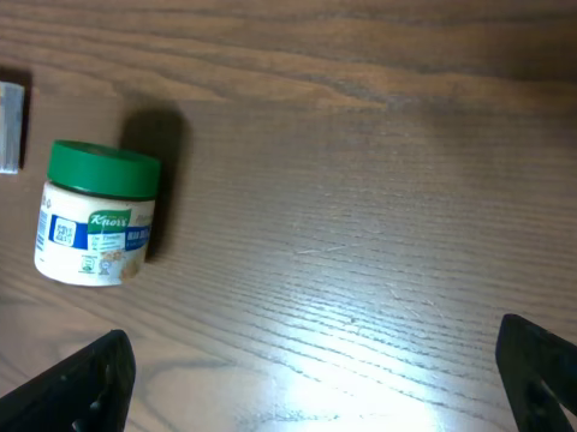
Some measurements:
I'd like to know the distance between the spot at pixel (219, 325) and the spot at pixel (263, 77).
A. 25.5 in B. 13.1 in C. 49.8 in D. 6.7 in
D

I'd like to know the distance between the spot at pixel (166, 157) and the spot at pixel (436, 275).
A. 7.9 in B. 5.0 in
A

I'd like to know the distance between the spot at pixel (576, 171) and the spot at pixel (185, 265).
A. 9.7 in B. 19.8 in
A

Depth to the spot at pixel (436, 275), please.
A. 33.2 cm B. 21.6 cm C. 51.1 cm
B

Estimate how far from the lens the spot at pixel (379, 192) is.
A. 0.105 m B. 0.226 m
B

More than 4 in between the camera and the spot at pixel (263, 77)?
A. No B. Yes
B

